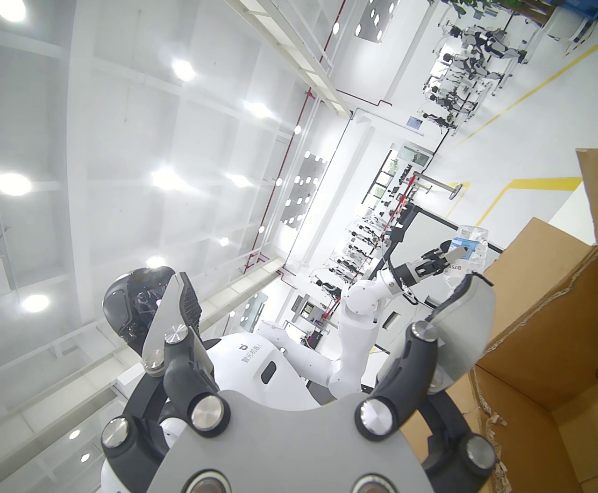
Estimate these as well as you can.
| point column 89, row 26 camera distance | 191.9 cm |
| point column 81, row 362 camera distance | 326.0 cm |
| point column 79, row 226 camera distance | 266.5 cm |
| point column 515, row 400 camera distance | 29.6 cm |
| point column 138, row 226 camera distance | 327.1 cm |
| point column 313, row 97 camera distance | 509.3 cm |
